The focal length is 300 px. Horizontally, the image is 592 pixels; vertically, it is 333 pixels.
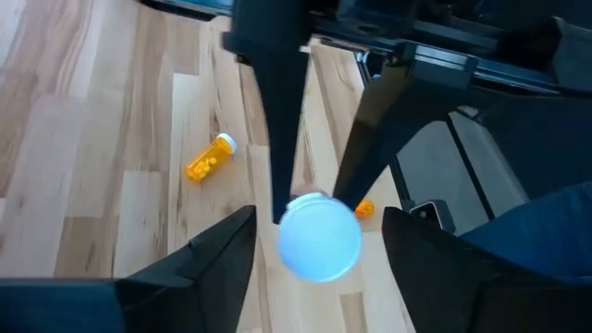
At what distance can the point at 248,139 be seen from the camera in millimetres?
387

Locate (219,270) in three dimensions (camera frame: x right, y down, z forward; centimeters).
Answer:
(-1.8, 2.3, 6.8)

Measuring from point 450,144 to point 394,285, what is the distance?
6.117 ft

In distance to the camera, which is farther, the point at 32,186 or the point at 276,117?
the point at 32,186

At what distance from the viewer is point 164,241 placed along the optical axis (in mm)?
294

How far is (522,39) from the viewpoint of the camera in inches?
4.23

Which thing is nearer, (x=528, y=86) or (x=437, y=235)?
(x=437, y=235)

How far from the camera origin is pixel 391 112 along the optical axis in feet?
0.386

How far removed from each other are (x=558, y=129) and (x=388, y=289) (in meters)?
2.123

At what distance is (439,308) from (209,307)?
0.054m

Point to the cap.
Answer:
[318, 235]

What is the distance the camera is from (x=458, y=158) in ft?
6.377

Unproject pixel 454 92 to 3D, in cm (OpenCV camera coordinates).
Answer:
(5.8, -2.9, 11.1)

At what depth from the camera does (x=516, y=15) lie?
10.3 cm

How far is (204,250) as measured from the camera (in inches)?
2.79

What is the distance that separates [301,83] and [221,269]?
0.224 ft

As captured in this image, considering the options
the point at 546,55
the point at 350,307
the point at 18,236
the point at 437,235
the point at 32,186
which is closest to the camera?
the point at 437,235

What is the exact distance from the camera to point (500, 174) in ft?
6.718
